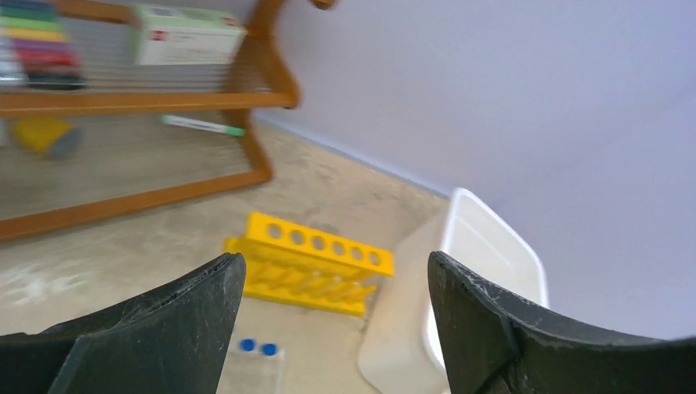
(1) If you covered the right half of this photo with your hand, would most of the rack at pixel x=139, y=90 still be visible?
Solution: yes
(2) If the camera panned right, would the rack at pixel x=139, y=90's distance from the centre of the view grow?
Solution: yes
